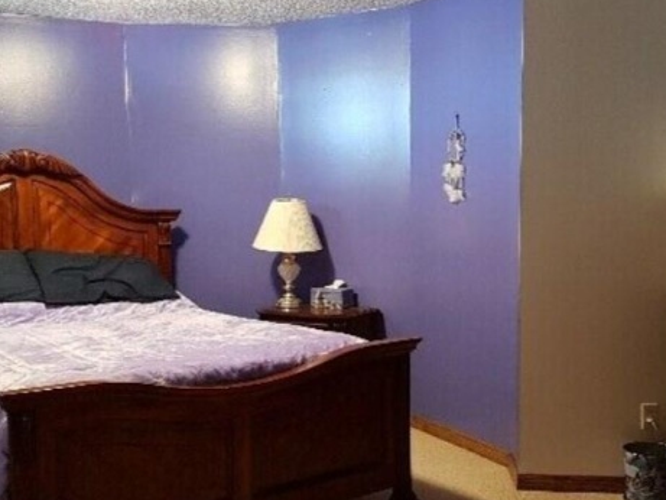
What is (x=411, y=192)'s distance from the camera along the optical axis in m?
4.35

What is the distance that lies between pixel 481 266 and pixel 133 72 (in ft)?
7.88

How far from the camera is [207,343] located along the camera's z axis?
10.5ft

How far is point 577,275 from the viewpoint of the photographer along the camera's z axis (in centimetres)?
331

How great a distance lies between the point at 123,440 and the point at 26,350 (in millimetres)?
799

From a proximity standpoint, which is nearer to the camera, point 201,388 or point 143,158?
point 201,388

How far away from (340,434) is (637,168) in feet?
5.28

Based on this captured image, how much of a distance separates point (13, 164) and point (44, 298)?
80cm

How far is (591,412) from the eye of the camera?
10.9 ft

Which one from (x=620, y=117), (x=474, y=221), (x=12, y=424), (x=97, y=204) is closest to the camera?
(x=12, y=424)

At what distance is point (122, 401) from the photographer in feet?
8.09

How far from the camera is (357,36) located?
4.59m

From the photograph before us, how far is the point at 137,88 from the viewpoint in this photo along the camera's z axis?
4.82 meters

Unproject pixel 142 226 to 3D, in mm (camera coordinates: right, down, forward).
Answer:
(-1097, -137, 4708)

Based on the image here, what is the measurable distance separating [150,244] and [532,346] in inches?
93.5

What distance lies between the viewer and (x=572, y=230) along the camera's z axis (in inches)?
130

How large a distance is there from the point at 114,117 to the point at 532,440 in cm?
301

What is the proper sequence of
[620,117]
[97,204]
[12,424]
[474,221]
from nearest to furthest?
[12,424] → [620,117] → [474,221] → [97,204]

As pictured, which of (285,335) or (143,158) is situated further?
(143,158)

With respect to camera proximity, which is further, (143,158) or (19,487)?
(143,158)

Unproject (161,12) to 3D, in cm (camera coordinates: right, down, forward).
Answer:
(-95, -131, 452)

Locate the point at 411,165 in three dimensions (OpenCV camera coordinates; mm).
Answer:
(424, -457, 4348)

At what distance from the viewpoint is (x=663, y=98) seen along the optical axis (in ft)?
10.6
